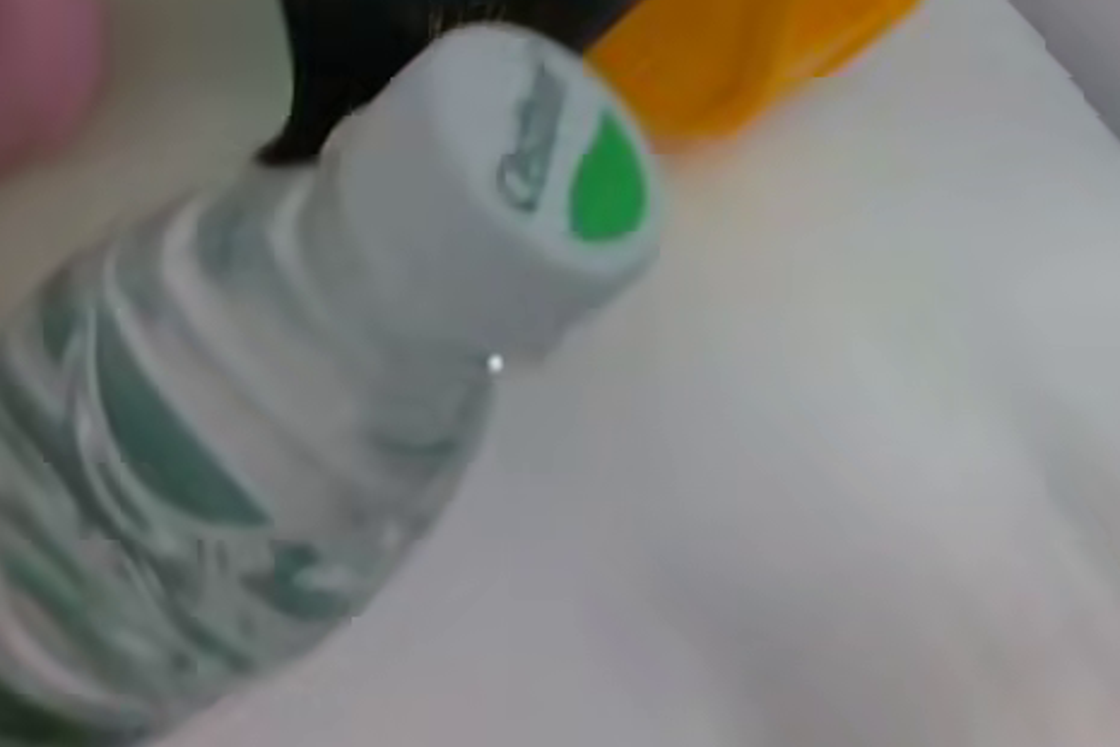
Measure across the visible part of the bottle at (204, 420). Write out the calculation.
Physical size: about 5.5 cm
Opposite edges: (47, 282), (385, 580)
Size in pixels = sqrt((385 - 47)^2 + (580 - 282)^2) = 451 px
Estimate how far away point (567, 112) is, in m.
0.15
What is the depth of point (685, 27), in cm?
44.5
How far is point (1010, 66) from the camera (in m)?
0.73
